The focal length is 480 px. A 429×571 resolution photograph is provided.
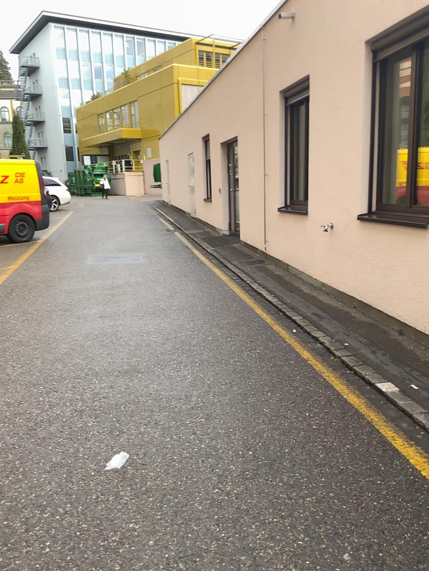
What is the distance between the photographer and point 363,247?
488 cm

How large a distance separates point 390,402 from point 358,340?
1.17m

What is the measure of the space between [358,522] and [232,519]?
1.89ft

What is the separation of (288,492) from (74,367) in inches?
84.0

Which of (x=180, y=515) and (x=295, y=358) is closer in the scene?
(x=180, y=515)

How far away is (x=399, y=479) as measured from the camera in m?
2.50

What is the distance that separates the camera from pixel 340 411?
3188 millimetres

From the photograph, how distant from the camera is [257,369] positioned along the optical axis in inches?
152

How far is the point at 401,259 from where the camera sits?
440 centimetres

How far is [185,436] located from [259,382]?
3.03 feet

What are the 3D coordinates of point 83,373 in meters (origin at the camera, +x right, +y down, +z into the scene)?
(-1.02, 0.69, 3.75)

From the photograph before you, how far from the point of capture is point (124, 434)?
2906mm

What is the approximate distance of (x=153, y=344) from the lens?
4330 millimetres

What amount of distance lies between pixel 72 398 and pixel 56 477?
2.93 feet

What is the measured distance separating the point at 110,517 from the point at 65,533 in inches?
7.9

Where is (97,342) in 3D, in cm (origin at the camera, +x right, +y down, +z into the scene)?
(-107, 52, 436)

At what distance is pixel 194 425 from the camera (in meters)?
3.01

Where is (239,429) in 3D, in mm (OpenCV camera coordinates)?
(153, 892, 2960)

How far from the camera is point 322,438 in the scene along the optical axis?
2867mm
